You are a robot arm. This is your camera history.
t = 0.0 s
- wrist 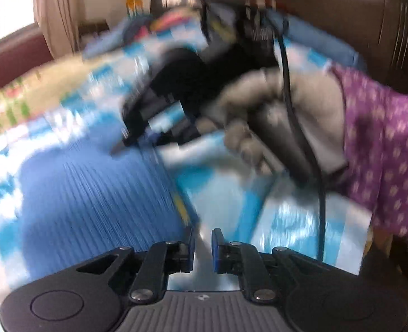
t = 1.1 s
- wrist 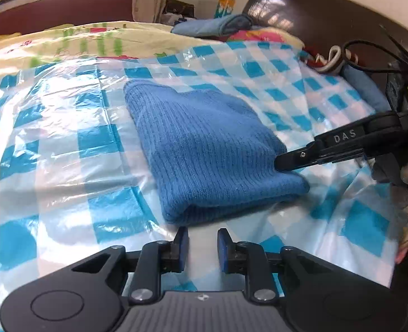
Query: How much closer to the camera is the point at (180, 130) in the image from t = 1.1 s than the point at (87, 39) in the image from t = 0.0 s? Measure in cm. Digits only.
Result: 121.9
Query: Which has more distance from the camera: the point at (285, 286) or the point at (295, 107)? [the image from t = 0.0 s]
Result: point at (295, 107)
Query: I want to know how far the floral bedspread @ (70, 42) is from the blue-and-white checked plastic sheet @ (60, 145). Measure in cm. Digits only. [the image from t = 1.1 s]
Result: 48.3
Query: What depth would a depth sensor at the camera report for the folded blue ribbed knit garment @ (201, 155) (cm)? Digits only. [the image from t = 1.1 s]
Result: 17.8
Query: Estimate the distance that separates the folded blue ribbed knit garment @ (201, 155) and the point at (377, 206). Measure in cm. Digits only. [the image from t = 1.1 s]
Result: 21.0
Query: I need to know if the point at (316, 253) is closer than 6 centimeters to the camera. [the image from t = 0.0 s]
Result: No
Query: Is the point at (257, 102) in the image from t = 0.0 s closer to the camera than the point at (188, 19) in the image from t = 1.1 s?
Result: Yes
